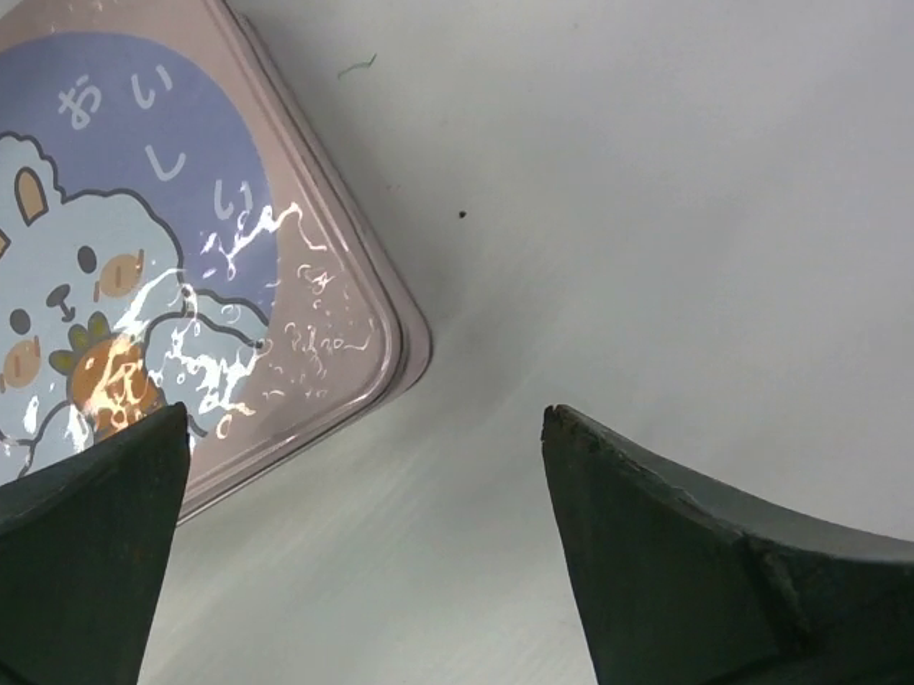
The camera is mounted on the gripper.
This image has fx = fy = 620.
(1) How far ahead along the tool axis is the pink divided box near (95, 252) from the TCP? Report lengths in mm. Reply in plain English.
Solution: The approach-axis offset between the TCP and the pink divided box near (95, 252) is 75 mm.
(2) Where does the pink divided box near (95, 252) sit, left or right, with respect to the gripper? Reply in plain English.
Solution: For alignment with the pink divided box near (95, 252), the direction of travel is left.
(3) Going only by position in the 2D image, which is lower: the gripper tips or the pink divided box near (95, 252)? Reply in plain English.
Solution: The gripper tips are lower in the 2D image.
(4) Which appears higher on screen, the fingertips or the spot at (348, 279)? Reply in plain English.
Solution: In the picture, the spot at (348, 279) appears higher than the fingertips.
